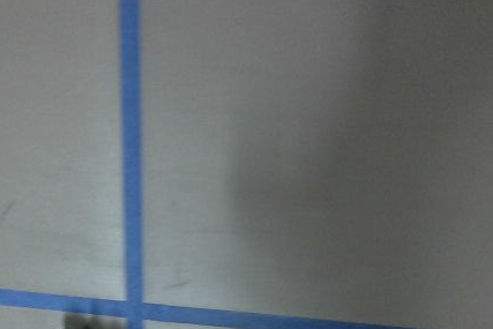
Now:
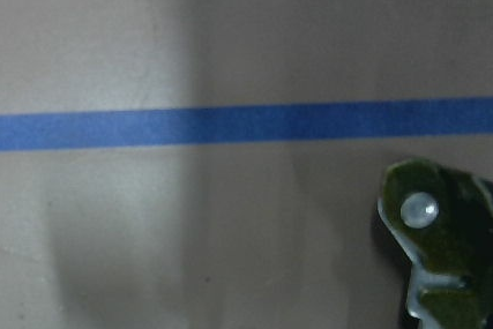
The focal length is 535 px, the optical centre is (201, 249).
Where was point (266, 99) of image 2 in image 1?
[13, 287]
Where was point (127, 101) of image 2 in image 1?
out of view
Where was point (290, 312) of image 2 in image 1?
out of view
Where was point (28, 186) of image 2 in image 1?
out of view
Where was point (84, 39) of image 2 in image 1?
out of view
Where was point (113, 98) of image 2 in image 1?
out of view
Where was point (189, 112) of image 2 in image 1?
out of view
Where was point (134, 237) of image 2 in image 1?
out of view
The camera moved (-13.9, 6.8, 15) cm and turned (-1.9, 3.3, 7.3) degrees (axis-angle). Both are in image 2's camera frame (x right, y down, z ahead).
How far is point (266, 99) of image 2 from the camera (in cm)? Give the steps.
Same point in image 1: (13, 287)
Lens distortion: small
With the camera's turn undone = (13, 287) rotated by (1.9, -3.3, -7.3) degrees = (-16, 296)
Shift in x = -16 - 266 = -282 px
Pixels from centre = -16 - 201 = -217 px
Depth = (focal length * move right - pixels from centre * move ahead) / shift = (535 * (-13.9) - (-217) * 15) / (-282) = (-7436.5 - (-3255)) / (-282) = -4181.5 / (-282) = 14.8 cm
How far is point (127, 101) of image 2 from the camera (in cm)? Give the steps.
Same point in image 1: out of view, so can't triangulate
Depth by eye ≈ 14.8 cm
